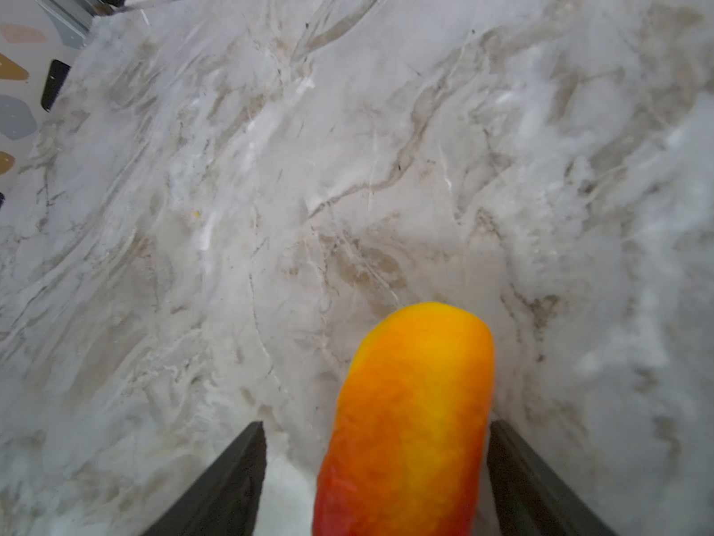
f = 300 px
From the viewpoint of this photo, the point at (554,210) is 4.3 inches away.
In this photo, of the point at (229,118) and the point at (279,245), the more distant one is the point at (229,118).
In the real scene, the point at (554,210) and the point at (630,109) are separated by 1.8 inches, point to point.
